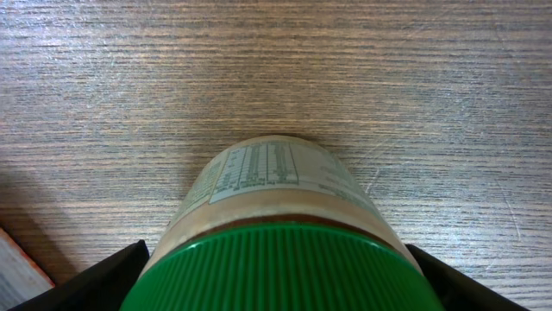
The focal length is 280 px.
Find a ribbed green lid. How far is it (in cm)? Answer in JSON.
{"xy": [272, 266], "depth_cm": 5.3}
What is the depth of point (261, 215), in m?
0.06
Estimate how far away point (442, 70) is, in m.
0.10
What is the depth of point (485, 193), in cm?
11.7
